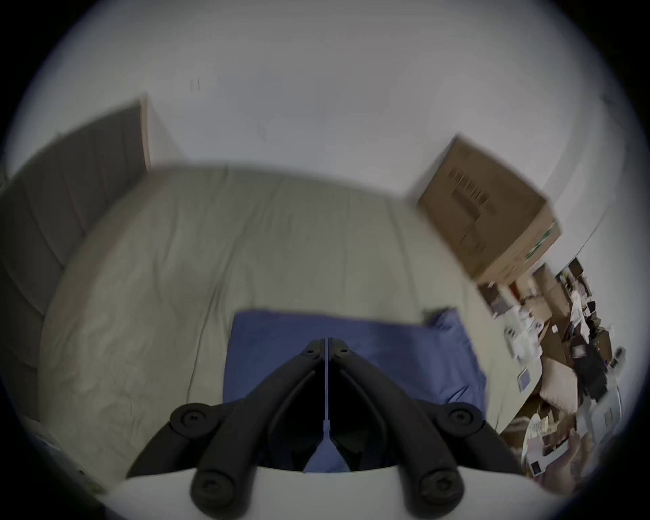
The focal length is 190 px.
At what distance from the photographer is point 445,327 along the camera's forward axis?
0.450 m

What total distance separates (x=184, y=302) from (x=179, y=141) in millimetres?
784

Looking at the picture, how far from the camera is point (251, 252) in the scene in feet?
1.386

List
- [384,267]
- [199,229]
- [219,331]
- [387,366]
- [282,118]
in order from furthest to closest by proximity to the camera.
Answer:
[282,118] → [384,267] → [199,229] → [387,366] → [219,331]

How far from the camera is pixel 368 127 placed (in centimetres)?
71.1

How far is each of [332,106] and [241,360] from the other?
2.924ft

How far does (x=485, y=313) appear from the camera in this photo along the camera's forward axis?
0.557m

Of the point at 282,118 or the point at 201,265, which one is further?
the point at 282,118

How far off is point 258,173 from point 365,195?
0.448m

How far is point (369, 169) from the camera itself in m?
0.885

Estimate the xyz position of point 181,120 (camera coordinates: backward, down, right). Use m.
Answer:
(-0.519, -0.602, -0.611)

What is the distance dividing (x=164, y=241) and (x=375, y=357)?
547 mm

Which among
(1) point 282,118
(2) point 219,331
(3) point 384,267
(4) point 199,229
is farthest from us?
(1) point 282,118

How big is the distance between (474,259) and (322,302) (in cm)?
69.6

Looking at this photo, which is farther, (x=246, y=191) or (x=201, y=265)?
(x=246, y=191)

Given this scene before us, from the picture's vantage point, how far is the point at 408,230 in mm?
706

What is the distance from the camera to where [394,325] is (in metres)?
0.410

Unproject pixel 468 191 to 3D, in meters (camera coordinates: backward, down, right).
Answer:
(-0.691, -0.320, 0.658)

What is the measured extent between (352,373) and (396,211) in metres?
0.813

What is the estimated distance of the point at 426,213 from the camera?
35.54 inches

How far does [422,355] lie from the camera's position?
0.380m

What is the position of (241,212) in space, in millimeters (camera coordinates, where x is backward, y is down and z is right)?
(-498, -137, -235)
